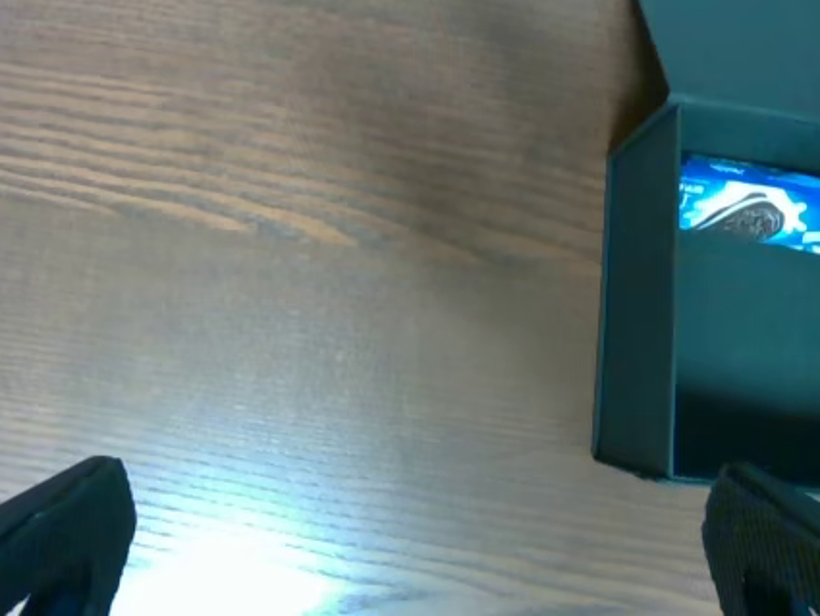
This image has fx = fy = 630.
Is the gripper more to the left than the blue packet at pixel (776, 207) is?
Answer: Yes.
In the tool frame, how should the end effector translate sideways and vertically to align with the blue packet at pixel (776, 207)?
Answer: Right 19.5 cm, down 4.5 cm.
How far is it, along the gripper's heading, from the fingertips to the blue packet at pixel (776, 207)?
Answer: 24.5 cm.
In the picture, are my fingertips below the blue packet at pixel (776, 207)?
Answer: Yes.
